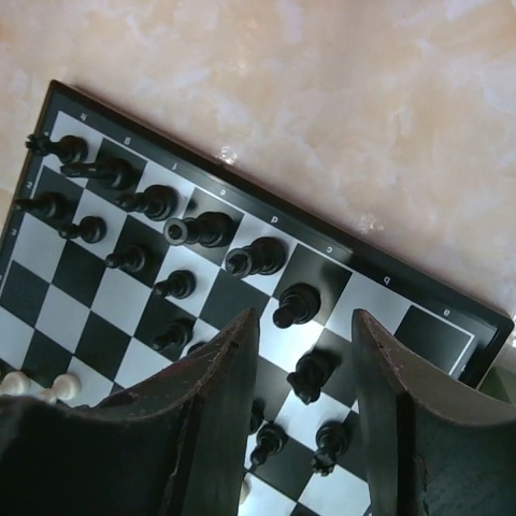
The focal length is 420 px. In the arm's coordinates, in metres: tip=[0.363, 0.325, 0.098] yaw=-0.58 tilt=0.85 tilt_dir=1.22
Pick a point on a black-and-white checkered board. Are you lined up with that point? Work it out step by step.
Black-and-white checkered board: at (63, 312)
Going straight down, the gripper lands at: (337, 296)
Error right in the image: about -0.167 m
Error up in the image: about -0.017 m
Image right, in the arm's axes = (cos(yaw), sin(yaw)) = (cos(-0.58), sin(-0.58)) = (0.836, -0.548)
Image up, in the arm's axes = (-sin(yaw), cos(yaw)) = (0.548, 0.836)
Move = error right * image right + error up * image up = -0.167 * (0.836, -0.548) + (-0.017) * (0.548, 0.836) = (-0.149, 0.077) m
Target = tip + move = (0.363, 0.325) + (-0.149, 0.077) = (0.214, 0.402) m
Length of the move = sqrt((-0.149)^2 + 0.077^2) = 0.168 m
Lined up (within 0.02 m)? 0.168 >= 0.02, so no
